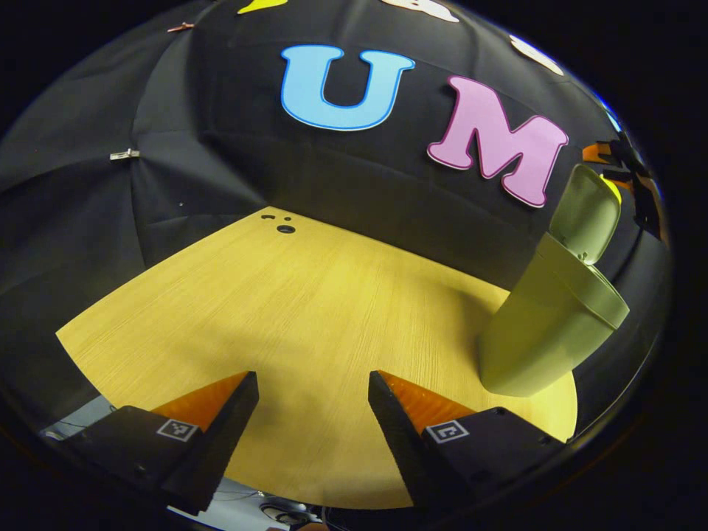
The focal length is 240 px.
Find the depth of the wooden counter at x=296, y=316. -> approx. 38.0 centimetres
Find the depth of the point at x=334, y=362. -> approx. 32.3 centimetres
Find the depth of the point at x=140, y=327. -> approx. 23.1 centimetres
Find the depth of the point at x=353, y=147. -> approx. 54.1 centimetres
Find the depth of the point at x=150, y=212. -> approx. 52.0 centimetres
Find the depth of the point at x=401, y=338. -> approx. 40.8 centimetres
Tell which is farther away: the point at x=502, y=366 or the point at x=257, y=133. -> the point at x=257, y=133
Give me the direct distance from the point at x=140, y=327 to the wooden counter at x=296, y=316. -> approx. 26.1 centimetres
